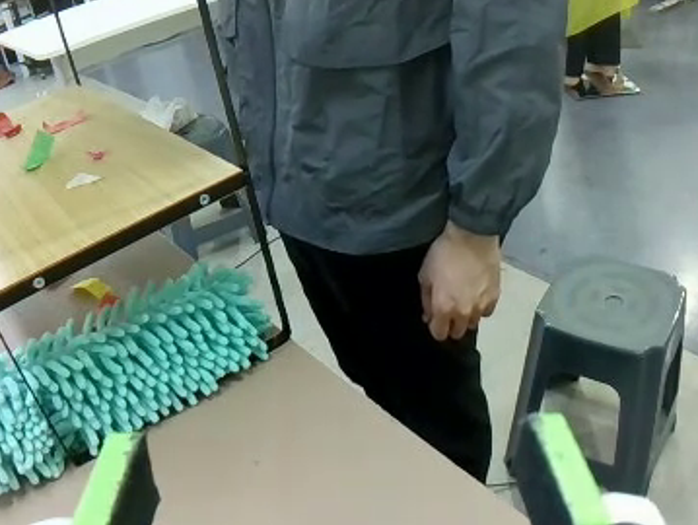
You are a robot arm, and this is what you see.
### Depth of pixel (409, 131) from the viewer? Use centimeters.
62.5 cm

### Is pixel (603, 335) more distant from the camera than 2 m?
no

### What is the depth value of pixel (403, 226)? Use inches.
26.9 in

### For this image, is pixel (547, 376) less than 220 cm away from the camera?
yes

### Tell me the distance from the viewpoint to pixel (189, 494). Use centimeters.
46.5 cm

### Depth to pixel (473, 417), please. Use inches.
35.6 in

